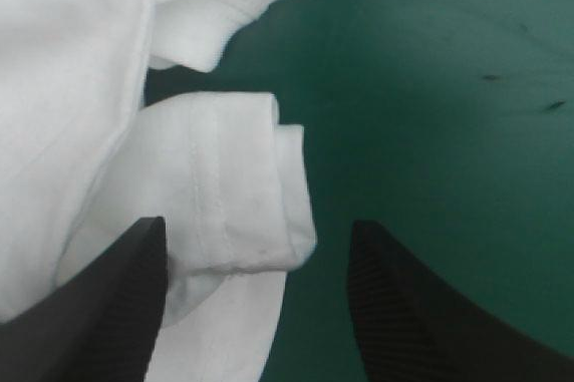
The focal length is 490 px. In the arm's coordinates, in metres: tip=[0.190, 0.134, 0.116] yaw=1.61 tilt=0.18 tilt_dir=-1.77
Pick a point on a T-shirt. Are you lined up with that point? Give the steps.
T-shirt: pixel (233, 198)
Spot straight below the gripper: (263, 232)
Error right in the image ≈ -0.009 m
Error up in the image ≈ 0.009 m
Image right, in the arm's axes = (cos(yaw), sin(yaw)) = (cos(1.61), sin(1.61)) = (-0.039, 0.999)
Image up, in the arm's axes = (-sin(yaw), cos(yaw)) = (-0.999, -0.039)
Move = error right · image right + error up · image up = -0.009 · (-0.039, 0.999) + 0.009 · (-0.999, -0.039) = (-0.009, -0.009) m
Goal = tip + move = (0.190, 0.134) + (-0.009, -0.009) = (0.181, 0.125) m
Distance to move = √((-0.009)² + (-0.009)²) = 0.013 m
Lined up (within 0.02 m)? 0.013 < 0.02, so yes
